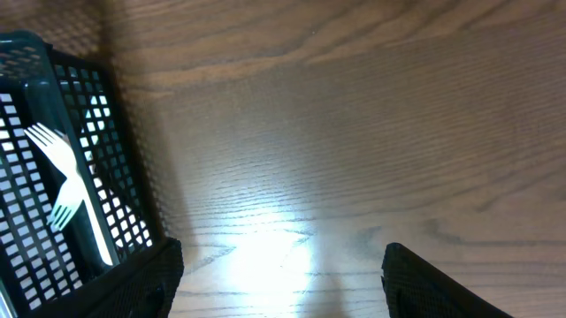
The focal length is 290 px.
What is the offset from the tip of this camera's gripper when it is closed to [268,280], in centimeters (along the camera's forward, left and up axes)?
(24.0, 1.4, -10.9)

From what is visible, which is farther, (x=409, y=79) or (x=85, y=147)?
(x=409, y=79)

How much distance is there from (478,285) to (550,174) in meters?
0.136

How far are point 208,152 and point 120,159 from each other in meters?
0.088

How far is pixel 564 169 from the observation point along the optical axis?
0.275 metres

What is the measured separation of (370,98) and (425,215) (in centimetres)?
13.7

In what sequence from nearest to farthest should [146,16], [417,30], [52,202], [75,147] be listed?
[75,147], [417,30], [146,16], [52,202]

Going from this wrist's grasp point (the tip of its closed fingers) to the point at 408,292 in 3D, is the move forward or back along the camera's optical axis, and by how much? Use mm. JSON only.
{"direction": "back", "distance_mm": 17}

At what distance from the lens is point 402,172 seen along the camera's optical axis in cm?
29.2

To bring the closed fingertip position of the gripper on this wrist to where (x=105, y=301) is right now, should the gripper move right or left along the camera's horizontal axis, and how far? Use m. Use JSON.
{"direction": "left", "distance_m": 0.036}

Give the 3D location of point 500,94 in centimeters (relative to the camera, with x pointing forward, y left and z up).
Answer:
(26.7, -20.7, 5.9)

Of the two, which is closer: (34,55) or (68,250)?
(34,55)

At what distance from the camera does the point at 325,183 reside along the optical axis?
0.302 meters

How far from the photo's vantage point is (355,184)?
0.299 m

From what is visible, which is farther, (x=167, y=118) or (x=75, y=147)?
(x=167, y=118)

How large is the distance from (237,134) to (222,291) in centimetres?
19.2

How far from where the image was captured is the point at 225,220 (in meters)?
0.324

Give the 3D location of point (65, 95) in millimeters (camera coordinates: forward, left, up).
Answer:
(231, 175, 50)

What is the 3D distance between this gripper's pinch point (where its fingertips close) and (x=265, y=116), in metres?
0.214

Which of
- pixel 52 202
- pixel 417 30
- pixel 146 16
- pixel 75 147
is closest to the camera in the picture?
pixel 75 147

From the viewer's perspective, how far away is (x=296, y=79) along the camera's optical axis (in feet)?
0.929

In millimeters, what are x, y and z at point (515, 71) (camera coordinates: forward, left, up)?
(261, -216, 79)

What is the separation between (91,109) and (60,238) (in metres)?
0.165

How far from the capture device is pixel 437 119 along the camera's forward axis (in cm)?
27.7

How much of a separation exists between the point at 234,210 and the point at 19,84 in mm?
264

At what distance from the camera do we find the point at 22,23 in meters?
0.299

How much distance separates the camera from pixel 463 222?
0.970 ft
